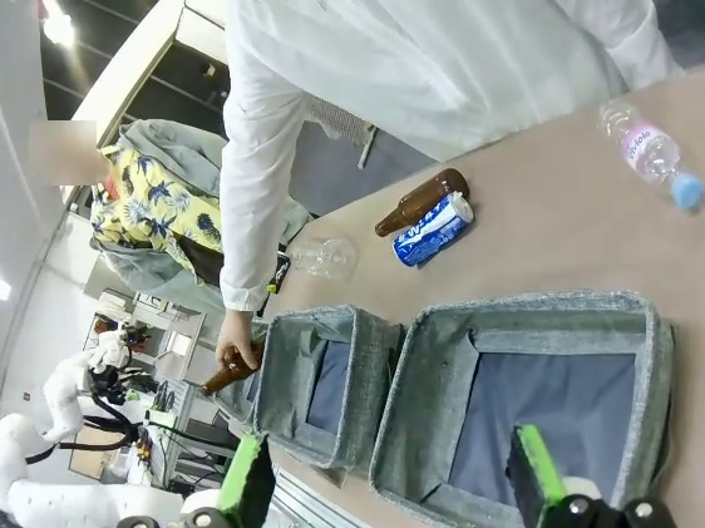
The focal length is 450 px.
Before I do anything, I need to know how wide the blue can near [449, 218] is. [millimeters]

About 51 mm.

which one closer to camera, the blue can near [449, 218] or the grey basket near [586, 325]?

The grey basket.

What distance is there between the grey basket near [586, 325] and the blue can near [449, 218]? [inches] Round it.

About 11 in.

